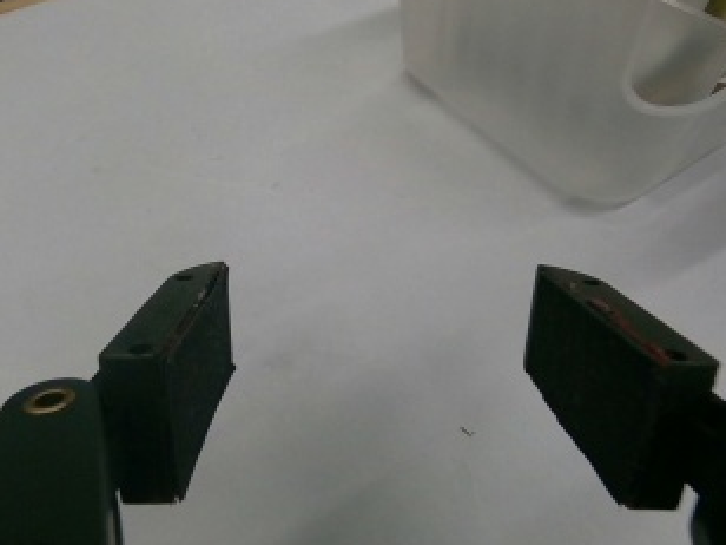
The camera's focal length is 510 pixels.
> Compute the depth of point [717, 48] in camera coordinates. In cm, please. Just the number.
16.0
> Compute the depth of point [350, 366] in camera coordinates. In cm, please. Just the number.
16.0
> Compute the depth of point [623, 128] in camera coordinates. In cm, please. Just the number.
16.6
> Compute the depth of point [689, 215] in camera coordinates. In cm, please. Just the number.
19.9
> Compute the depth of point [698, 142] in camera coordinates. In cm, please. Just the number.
19.5
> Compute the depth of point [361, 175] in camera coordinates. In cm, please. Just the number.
21.1
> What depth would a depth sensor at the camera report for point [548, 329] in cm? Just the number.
9.9
